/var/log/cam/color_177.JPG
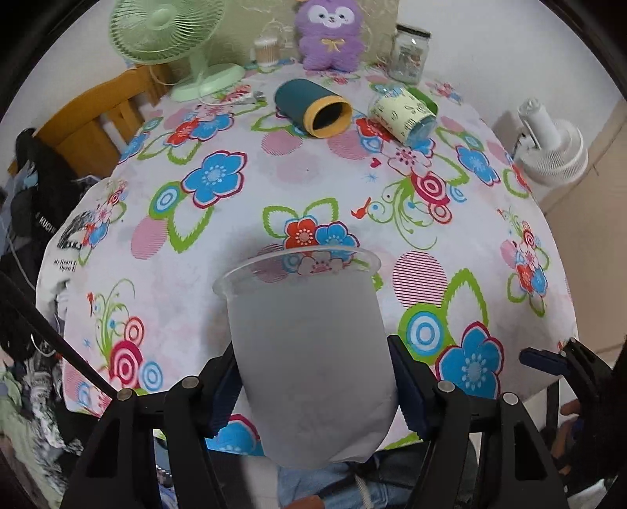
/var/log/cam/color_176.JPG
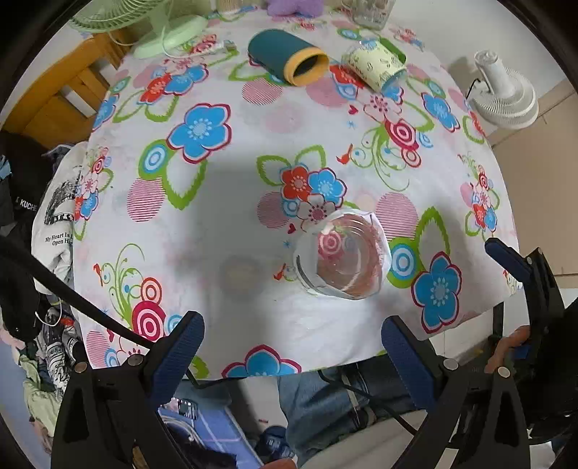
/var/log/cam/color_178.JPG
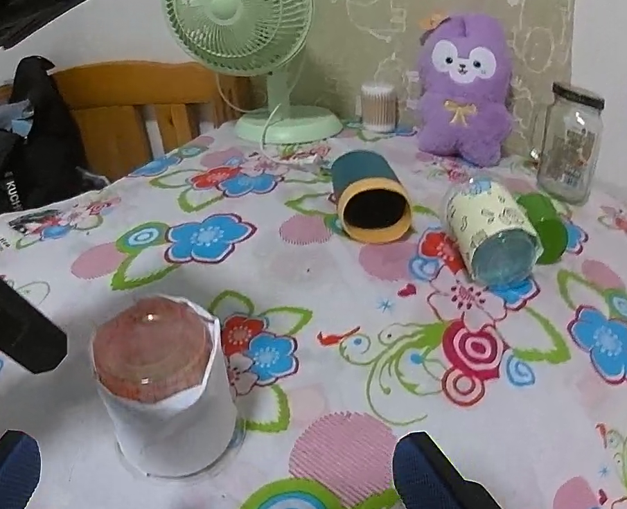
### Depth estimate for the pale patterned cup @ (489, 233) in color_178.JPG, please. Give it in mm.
305

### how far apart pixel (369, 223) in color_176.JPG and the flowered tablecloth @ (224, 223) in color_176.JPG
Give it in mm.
141

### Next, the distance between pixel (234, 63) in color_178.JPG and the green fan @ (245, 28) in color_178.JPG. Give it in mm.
66

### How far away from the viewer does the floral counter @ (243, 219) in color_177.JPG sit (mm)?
232

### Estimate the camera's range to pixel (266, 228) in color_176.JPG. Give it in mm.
219

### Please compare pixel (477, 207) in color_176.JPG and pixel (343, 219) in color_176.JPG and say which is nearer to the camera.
pixel (343, 219) in color_176.JPG

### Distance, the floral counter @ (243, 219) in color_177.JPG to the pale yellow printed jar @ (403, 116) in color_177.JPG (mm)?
227

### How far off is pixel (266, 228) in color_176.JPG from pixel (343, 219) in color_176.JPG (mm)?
95

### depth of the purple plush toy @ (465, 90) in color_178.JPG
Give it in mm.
529

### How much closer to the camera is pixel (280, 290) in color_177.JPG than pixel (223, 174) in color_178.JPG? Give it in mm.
449

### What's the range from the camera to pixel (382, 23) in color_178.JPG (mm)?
619

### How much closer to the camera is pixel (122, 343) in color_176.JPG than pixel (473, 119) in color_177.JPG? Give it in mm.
144

